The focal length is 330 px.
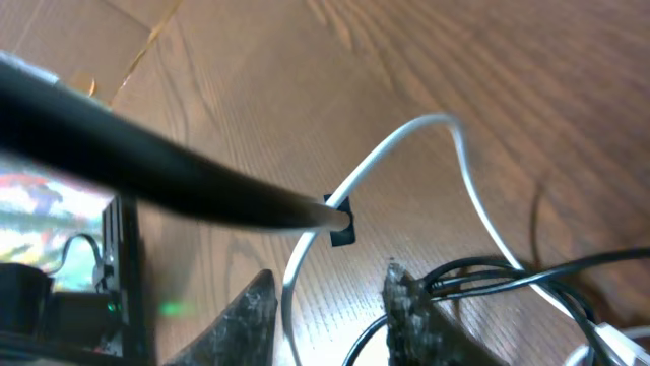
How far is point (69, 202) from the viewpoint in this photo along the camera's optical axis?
917mm

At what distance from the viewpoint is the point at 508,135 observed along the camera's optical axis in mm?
207

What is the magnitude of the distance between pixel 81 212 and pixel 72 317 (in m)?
0.748

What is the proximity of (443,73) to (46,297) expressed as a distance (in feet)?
1.427

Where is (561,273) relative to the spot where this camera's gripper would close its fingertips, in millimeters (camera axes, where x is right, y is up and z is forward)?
(120, -12, 69)

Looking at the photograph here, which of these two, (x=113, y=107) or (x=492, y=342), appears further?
(x=113, y=107)

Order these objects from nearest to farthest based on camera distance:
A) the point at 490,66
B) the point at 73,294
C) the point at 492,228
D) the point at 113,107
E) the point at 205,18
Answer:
the point at 492,228
the point at 490,66
the point at 73,294
the point at 205,18
the point at 113,107

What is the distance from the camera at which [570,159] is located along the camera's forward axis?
0.183m

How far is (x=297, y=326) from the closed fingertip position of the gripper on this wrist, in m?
0.184

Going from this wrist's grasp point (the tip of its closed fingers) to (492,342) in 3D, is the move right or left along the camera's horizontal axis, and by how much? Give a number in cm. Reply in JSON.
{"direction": "right", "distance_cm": 9.3}

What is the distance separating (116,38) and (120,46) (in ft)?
0.058

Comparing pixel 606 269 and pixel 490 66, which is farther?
pixel 490 66

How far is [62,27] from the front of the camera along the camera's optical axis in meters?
0.640

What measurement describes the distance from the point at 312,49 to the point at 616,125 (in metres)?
0.273

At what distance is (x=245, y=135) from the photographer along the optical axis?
382 mm

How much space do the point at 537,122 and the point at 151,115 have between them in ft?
1.902

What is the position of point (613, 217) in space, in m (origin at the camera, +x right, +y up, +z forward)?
(0.147, -0.018, 0.164)

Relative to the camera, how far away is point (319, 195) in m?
0.286

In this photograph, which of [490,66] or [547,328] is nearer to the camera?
[547,328]

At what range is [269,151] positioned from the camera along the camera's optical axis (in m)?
0.347

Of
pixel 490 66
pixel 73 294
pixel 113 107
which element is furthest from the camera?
pixel 113 107

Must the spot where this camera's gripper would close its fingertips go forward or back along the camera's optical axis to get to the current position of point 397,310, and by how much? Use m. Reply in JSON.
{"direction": "back", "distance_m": 0.019}

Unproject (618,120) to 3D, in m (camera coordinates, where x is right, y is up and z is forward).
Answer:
(0.159, 0.033, 0.175)

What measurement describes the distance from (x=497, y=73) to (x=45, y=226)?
1180 mm

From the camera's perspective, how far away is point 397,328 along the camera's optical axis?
0.071 m

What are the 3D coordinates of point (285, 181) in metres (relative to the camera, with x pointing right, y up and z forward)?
(-0.035, 0.000, 0.318)

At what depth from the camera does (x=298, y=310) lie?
0.264 metres
